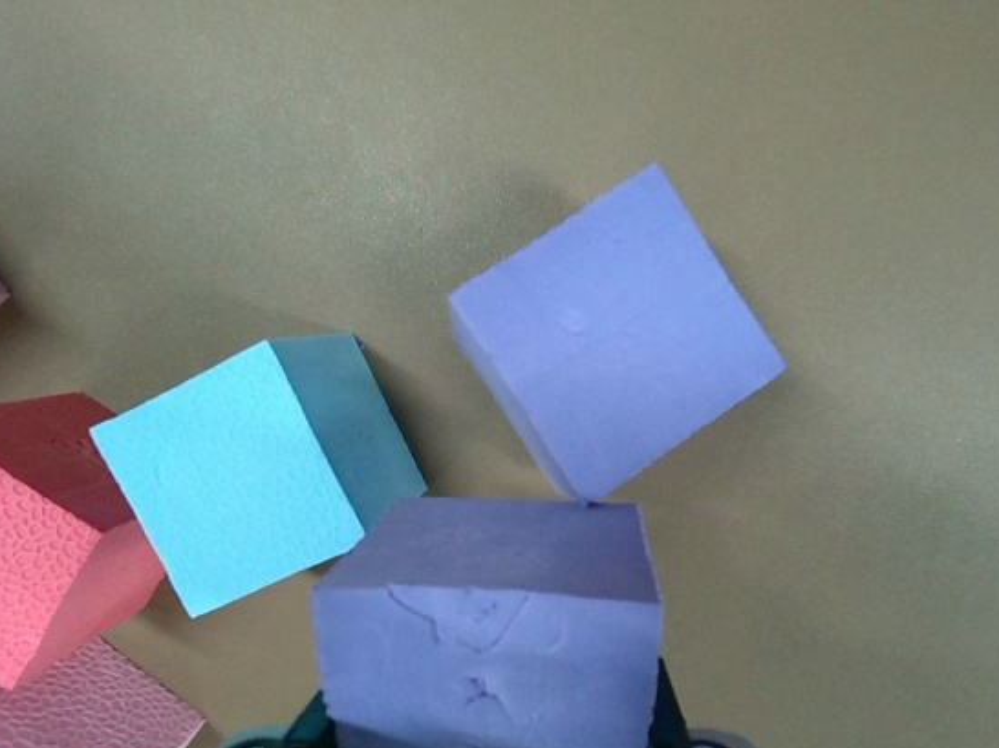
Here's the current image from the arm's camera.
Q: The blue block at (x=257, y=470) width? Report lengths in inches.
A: 3.1 inches
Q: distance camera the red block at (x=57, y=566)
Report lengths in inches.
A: 7.8 inches
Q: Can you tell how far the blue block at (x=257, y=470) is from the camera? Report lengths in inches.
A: 7.4 inches
